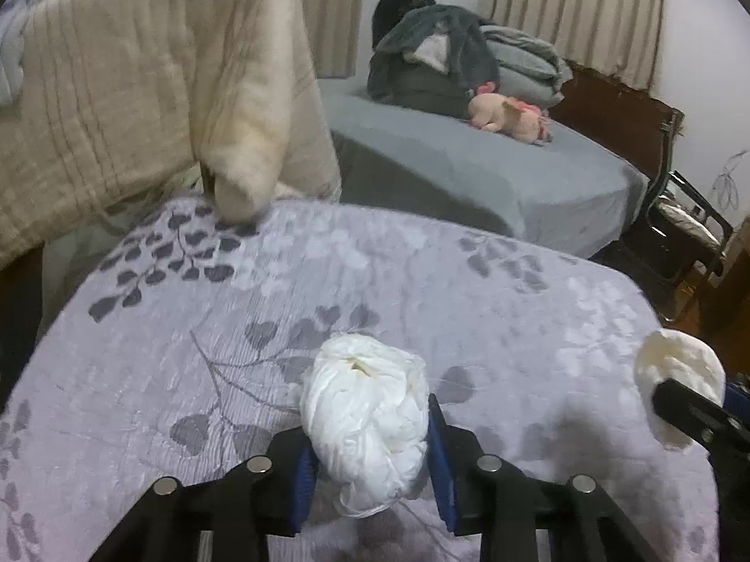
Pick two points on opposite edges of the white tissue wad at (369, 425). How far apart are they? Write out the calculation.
True size ≈ 3.8 cm
Endpoints: (302, 424), (427, 427)
Size in the image = √((427 - 302)² + (427 - 424)²) = 125 px
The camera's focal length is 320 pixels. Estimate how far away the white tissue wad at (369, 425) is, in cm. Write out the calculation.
Distance = focal length · true size / size in the image = 320 · 3.8 / 125 = 9.7 cm
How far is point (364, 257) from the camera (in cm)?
25.3
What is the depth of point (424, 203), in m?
0.60
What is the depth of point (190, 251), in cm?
23.7
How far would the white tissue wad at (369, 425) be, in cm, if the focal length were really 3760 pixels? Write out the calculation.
Distance = focal length · true size / size in the image = 3760 · 3.8 / 125 = 114.3 cm
